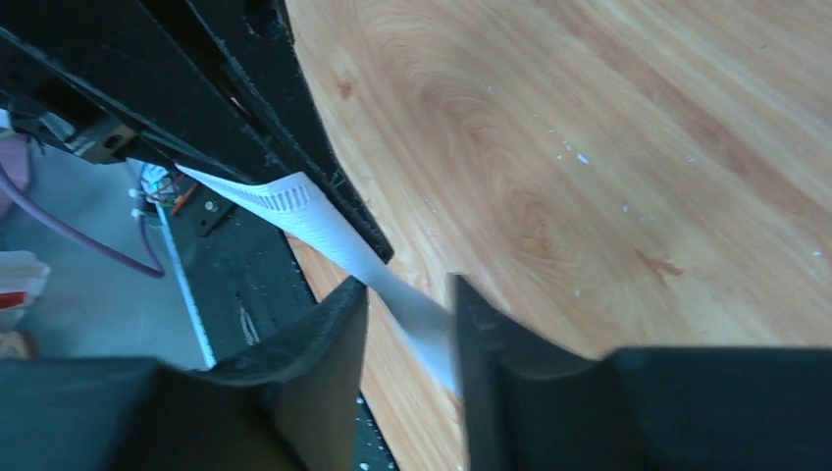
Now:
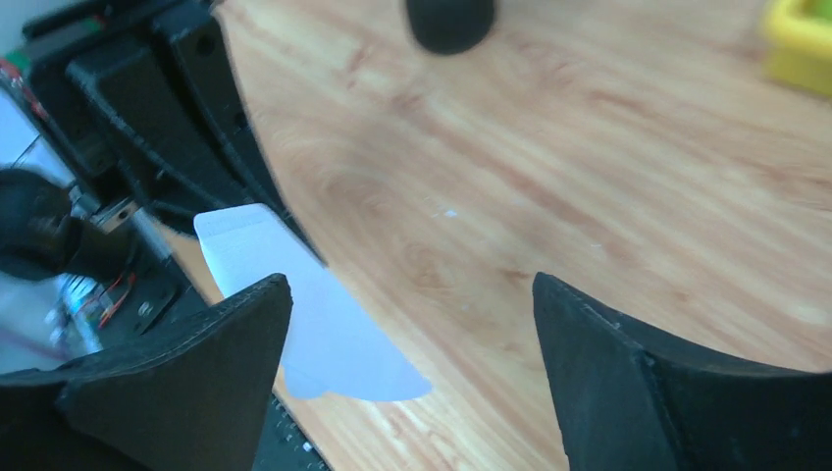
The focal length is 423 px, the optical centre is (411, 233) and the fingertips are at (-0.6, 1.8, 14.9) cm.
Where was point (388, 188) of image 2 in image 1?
[500, 107]
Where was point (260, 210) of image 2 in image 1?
[298, 185]
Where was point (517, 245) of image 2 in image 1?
[673, 223]
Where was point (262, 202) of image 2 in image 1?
[298, 167]
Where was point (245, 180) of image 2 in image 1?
[265, 124]
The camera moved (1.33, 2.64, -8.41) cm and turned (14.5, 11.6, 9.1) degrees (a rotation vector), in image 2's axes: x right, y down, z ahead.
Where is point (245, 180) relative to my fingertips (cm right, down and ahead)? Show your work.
Same point in image 1: (265, 124)
Lens distortion: small
Corrected for the turn = (265, 124) rotated by (-14.5, -11.6, -9.1) degrees = (158, 261)
Disparity in x = 158 - 245 = -87 px
Pixels from centre = 158 - 411 = -253 px
Depth = (focal length * move right - pixels from centre * move ahead) / disparity = (423 * 1.33 - (-253) * (-8.41)) / (-87) = (562.59 - 2127.73) / (-87) = -1565.14 / (-87) = 18.0 cm
Right of the camera = (x - centre x) * depth / focal length = (245 - 411) * 18.0 / 423 = -7.1 cm
Down from the camera = (y - centre y) * depth / focal length = (180 - 233) * 18.0 / 423 = -2.3 cm
From the fingertips = (right, down, depth) - fingertips = (-7.1, -2.3, 18.0) - (-0.6, 1.8, 14.9) = (-6.5, -4.1, 3.1) cm
Between the fingers? no
